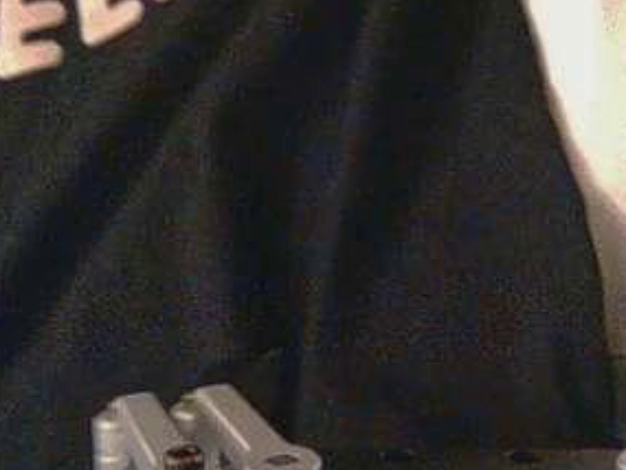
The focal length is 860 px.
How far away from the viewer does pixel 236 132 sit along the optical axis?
26.4 centimetres

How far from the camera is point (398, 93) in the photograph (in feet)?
0.80

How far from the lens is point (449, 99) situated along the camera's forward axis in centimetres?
24.3

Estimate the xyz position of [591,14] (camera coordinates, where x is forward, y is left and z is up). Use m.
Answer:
(0.224, -0.076, 0.060)

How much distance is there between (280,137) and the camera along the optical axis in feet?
0.87

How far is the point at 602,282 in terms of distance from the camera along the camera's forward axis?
21.4 centimetres

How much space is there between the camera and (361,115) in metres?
0.24

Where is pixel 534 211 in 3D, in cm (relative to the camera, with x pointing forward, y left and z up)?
(22.4, -5.9, 0.6)

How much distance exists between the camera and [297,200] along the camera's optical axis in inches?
10.17

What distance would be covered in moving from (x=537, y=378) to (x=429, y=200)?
0.186ft

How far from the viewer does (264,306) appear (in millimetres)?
252

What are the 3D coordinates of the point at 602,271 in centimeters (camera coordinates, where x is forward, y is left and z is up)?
(21.5, -7.4, -0.9)

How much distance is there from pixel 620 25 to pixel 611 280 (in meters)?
0.07

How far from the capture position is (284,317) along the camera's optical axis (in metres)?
0.25
